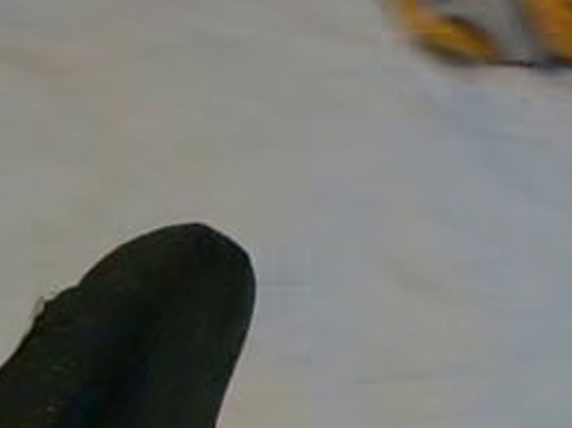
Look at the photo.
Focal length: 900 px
- Find the depth of point (97,203). Use a full sentence.
- The camera's distance to point (97,203) comes out to 52.6 centimetres.
- checking depth order, point (134,284) or point (459,253) nearer the camera? Use a full sentence.
- Comparing point (134,284) and point (459,253), the smaller distance from the camera belongs to point (134,284).
- Estimate the distance from the camera to point (239,275). Use a full sentence.
- Judging by eye, point (239,275) is 10.5 centimetres from the camera.
